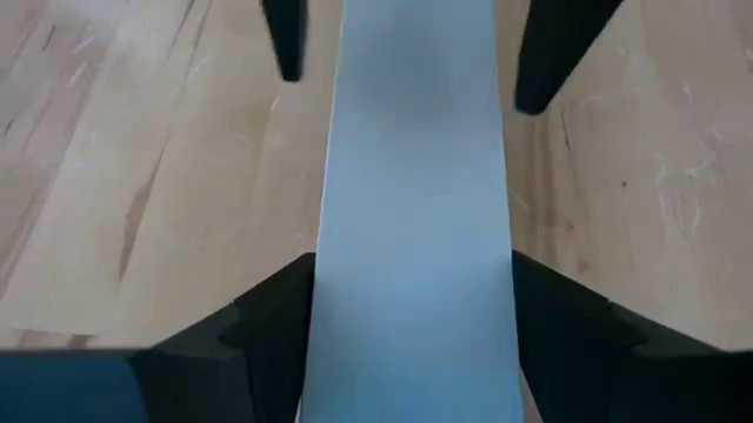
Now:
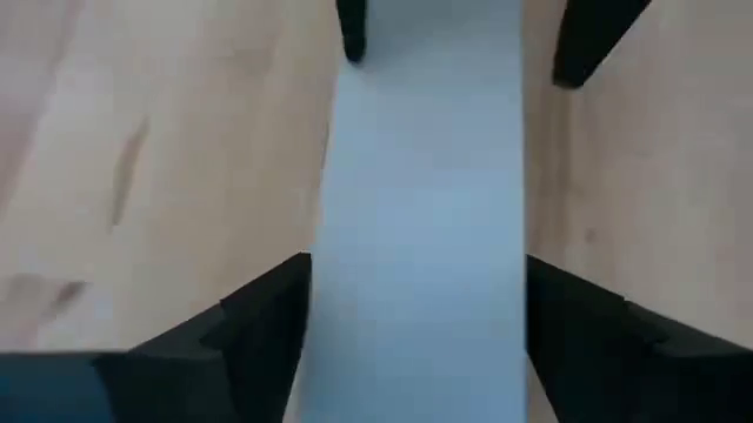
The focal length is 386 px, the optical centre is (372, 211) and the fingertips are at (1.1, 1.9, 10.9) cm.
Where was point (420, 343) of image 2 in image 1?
[413, 342]
